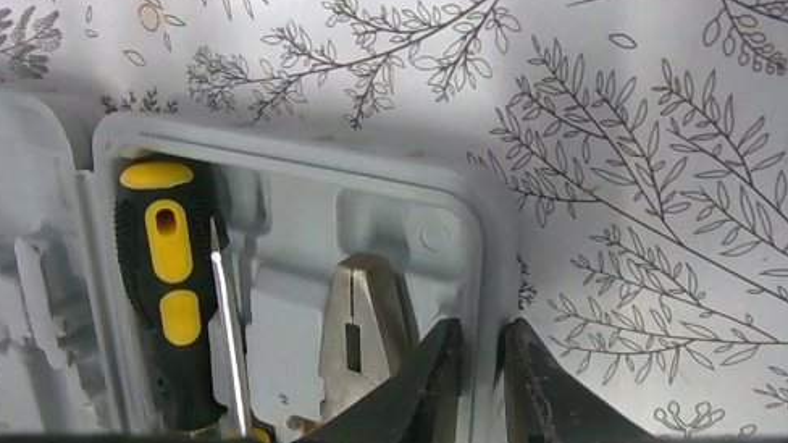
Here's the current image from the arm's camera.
Input: Tell me which way, left or right, the TCP should go for the tool case seen at [54, 359].
Output: left
Input: Compute the distance along the gripper's forward axis from the finger tips to the black-and-yellow screwdriver seen at [165, 207]. Use centimeters.
Output: 3.2 cm
Input: Determine if the end effector, advanced 6 cm along its pointing direction, would still be short of the tool case seen at [54, 359]. (yes/no)
Output: no
Input: How far sideways must you move the gripper to be aligned with the black-and-yellow screwdriver seen at [165, 207] in centimeters?
Output: 8.2 cm left
